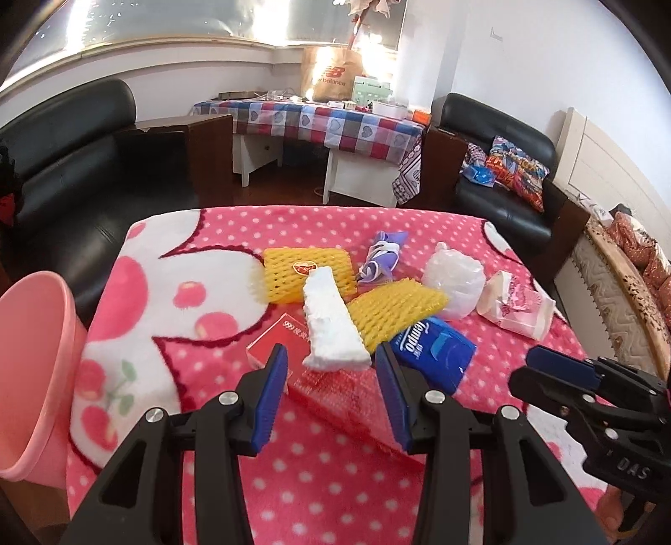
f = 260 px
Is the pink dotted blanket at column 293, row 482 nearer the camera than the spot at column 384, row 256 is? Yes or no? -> Yes
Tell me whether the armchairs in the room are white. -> No, the armchairs are black with brown arms.
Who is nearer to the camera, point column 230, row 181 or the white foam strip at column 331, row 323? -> The white foam strip at column 331, row 323
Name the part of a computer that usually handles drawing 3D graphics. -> The graphics card (GPU)
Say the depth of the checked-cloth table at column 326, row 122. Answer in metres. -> 1.018 m
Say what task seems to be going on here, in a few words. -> Picking up items from a cluttered table
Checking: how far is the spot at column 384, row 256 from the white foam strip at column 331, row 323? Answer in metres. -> 0.105 m
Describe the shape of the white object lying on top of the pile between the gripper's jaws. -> It is a long, roughly rectangular block.
